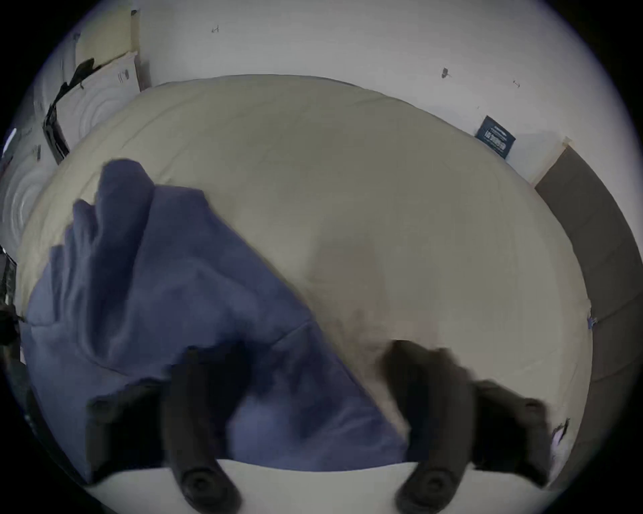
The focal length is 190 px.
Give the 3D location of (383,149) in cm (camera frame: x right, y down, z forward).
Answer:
(8.1, -14.3, 21.7)

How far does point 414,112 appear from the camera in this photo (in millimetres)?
402

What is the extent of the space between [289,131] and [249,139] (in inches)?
2.05

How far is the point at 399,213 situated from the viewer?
160 millimetres

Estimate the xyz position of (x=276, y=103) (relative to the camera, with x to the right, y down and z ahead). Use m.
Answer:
(-0.081, -0.275, 0.262)

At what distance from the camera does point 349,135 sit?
8.76 inches

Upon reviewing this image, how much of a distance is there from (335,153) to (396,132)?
0.539 ft

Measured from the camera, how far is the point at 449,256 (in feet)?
0.48

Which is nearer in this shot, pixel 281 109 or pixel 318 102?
pixel 281 109

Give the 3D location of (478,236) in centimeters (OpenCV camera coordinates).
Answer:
(17.8, -2.4, 16.8)

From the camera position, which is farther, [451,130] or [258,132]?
[451,130]

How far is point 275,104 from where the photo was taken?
0.26 m

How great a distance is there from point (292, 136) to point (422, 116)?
1.524 feet

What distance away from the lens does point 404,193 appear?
175mm

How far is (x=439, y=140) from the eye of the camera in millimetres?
302

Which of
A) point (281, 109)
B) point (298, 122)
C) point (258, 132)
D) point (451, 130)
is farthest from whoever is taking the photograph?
point (451, 130)

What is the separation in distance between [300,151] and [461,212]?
0.20 metres

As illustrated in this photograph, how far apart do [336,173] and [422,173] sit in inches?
4.71

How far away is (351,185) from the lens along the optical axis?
16.8cm

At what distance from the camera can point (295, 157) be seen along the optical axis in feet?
0.59

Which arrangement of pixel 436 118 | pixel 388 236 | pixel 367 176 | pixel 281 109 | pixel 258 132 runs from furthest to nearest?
1. pixel 436 118
2. pixel 281 109
3. pixel 258 132
4. pixel 367 176
5. pixel 388 236

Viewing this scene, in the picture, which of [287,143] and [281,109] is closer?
[287,143]

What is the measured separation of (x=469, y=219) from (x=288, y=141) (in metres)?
0.23
